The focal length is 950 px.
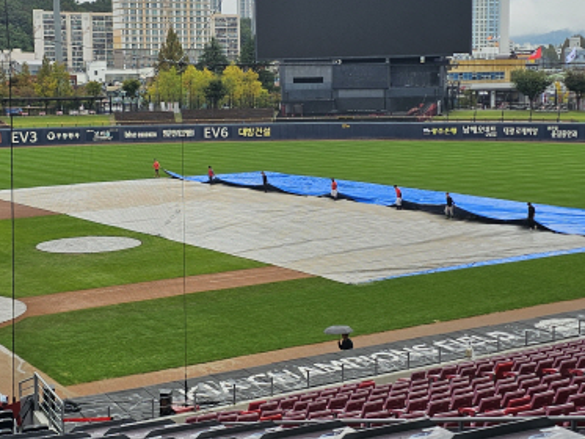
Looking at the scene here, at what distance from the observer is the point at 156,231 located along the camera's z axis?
39.5m

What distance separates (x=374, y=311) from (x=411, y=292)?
8.41ft

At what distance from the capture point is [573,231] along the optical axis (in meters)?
38.7

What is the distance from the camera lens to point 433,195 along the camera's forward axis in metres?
48.1

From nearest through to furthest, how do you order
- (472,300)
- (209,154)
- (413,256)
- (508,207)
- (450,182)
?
(472,300) → (413,256) → (508,207) → (450,182) → (209,154)

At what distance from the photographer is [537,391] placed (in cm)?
1427

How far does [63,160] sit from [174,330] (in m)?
48.1

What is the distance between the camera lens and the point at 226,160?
69.3 m

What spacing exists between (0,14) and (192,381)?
8740 mm

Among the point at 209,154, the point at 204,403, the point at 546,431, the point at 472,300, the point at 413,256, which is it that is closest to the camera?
the point at 546,431

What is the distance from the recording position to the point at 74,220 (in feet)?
140

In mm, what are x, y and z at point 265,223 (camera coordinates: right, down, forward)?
(-1173, 168, 41399)

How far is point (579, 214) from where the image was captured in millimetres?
42603

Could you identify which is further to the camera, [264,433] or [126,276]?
[126,276]

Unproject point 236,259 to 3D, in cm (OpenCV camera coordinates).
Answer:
(-202, 142, 3379)

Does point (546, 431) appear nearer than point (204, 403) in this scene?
Yes

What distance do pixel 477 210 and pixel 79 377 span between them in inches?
1032

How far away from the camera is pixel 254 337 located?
24.2 metres

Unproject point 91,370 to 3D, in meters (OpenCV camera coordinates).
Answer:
(-4.59, 3.46, 21.54)

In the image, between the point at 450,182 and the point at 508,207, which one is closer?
the point at 508,207

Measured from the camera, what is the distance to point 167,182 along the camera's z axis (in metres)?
56.1

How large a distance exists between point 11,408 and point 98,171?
152 feet

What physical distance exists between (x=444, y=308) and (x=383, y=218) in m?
15.5
